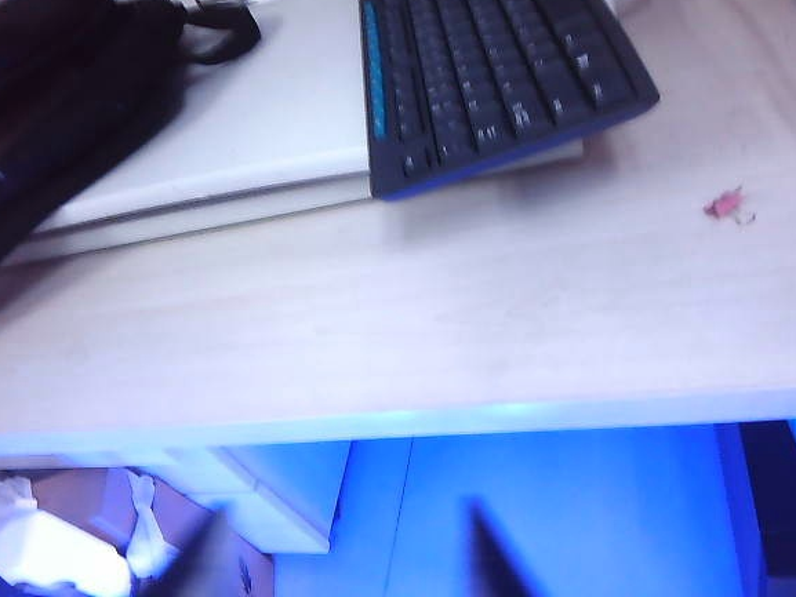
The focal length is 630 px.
how far is the small pink scrap at pixel [724, 206] in front of gripper along the direction its pointing
(Unit: meters)
Answer:
0.232
How far must the arm move sideways so the gripper is aligned with the small pink scrap at pixel [724, 206] in meters? Count right as positive.
Answer:
0.164
